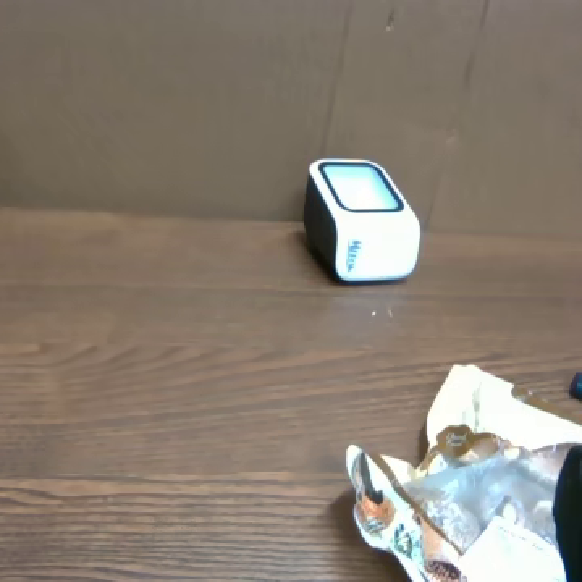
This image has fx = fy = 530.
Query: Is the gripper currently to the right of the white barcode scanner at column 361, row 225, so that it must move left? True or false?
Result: false
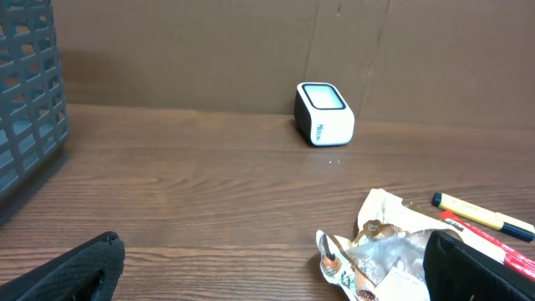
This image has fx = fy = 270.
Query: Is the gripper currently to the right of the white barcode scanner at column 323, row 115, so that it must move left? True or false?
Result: false
